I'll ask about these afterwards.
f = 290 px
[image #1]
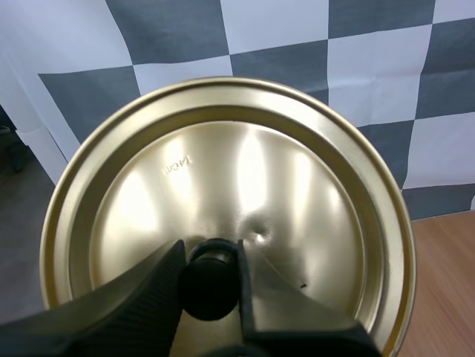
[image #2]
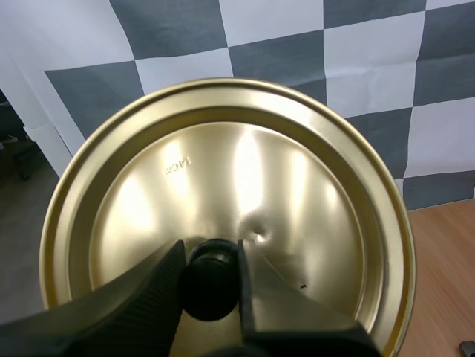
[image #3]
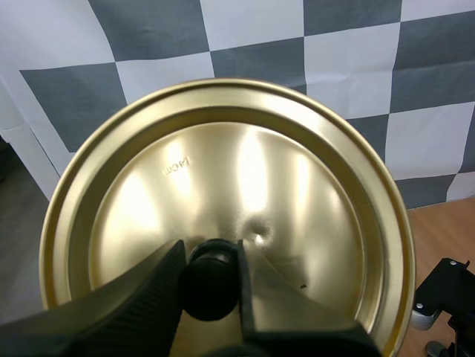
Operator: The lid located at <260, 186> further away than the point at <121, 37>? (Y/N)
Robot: N
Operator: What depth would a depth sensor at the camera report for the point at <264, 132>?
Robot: Roughly 0.150 m
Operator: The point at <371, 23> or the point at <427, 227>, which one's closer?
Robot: The point at <371, 23>
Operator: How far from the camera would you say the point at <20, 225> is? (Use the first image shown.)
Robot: Roughly 1.930 m
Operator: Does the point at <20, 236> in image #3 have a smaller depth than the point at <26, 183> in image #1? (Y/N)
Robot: Y
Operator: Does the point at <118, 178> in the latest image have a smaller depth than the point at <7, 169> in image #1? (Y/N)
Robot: Y
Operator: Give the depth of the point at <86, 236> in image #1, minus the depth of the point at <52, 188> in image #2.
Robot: -2.176 m
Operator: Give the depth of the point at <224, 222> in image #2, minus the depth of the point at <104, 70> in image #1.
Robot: -0.320 m
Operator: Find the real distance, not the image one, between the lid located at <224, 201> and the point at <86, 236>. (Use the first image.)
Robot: Roughly 0.076 m
